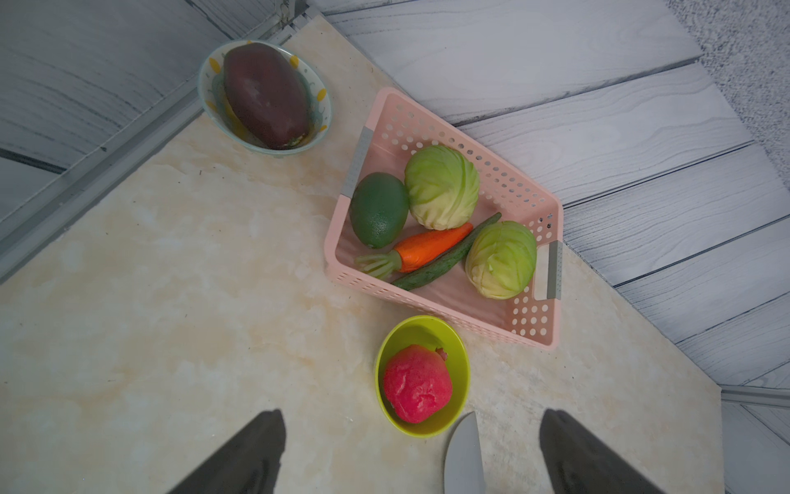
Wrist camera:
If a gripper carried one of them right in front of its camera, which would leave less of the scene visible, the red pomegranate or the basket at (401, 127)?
the basket

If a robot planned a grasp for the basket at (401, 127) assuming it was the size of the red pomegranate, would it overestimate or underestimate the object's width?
underestimate

